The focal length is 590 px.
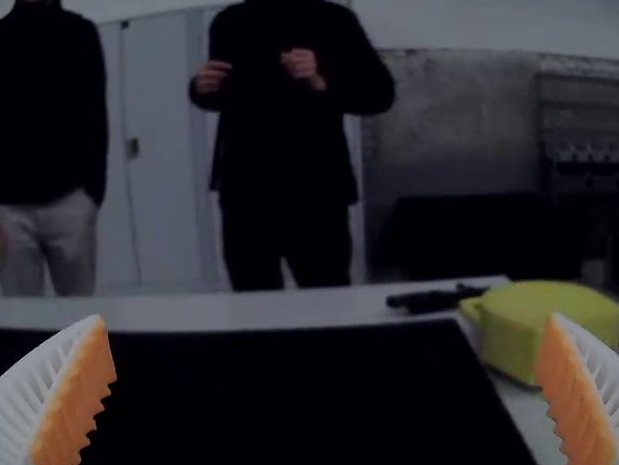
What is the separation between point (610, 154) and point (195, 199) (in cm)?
297.5

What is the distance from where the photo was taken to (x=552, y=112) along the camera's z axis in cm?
395.3

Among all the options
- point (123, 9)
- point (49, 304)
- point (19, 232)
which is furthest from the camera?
point (123, 9)

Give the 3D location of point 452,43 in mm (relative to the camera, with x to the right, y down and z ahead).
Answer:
(1022, -1358, 3855)

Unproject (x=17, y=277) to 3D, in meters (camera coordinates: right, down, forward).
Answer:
(-0.929, 0.140, 1.619)

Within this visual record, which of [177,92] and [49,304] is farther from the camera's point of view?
[177,92]

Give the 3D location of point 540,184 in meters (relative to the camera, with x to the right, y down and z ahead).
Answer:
(1.745, -0.369, 4.069)

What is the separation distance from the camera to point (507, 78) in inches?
154.25

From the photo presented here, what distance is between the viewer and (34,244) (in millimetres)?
1638

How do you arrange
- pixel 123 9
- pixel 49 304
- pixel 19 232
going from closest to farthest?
pixel 49 304 < pixel 19 232 < pixel 123 9

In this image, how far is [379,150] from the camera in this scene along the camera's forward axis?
4.08 m

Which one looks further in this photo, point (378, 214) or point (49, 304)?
point (378, 214)

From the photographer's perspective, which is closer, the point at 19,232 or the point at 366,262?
the point at 19,232

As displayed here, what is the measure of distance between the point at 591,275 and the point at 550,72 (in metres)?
1.56

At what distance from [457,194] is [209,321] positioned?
3.41m

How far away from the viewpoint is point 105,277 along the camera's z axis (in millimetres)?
3826

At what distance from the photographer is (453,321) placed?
90.1 centimetres

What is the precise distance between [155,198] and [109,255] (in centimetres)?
53.7

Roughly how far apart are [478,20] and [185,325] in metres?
3.60

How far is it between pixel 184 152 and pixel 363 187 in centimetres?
130.4

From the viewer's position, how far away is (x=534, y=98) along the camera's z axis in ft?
12.93

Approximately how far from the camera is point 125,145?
11.886ft

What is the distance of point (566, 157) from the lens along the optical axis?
3.76 m
